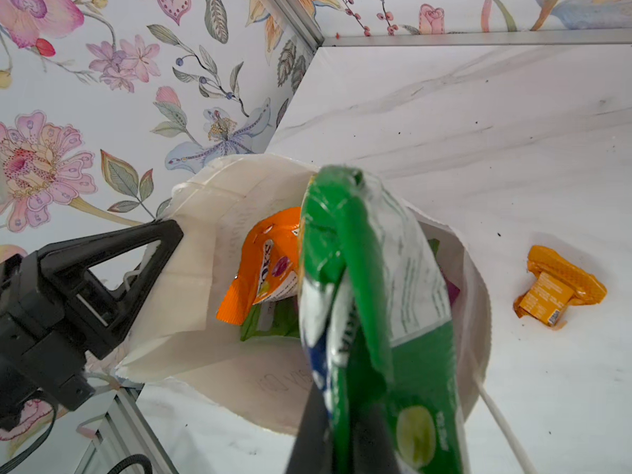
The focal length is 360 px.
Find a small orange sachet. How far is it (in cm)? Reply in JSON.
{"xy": [565, 286], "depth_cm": 34.1}
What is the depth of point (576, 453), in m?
0.306
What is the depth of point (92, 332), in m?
0.214
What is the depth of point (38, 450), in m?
0.575
